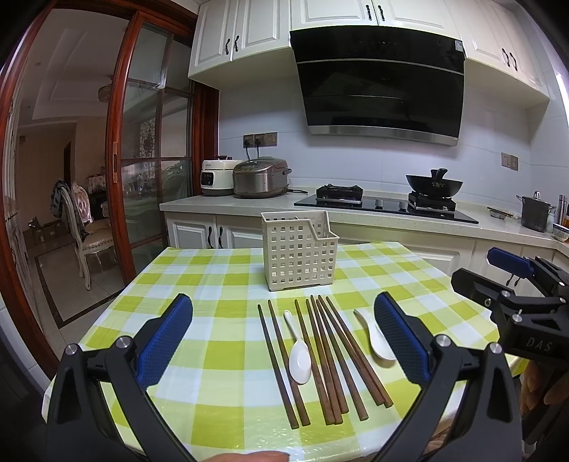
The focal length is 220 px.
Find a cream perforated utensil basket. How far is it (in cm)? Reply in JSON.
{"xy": [299, 241], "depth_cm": 42.0}
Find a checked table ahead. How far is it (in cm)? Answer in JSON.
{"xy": [216, 395], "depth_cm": 20.1}
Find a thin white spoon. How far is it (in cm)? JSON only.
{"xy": [299, 358], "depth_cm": 24.5}
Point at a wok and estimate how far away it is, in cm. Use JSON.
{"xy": [433, 186], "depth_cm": 77.4}
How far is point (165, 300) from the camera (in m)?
0.387
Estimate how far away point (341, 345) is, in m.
0.286
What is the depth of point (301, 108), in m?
1.264
